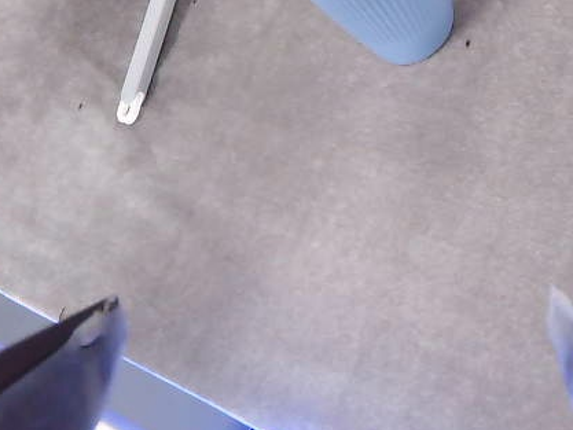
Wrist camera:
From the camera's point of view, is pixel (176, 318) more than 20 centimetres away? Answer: yes
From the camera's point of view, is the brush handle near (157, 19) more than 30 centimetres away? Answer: yes
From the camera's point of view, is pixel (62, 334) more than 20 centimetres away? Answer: no
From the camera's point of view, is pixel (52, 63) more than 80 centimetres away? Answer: no
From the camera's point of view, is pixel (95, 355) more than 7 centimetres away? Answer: yes
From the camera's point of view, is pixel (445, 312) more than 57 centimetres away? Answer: no
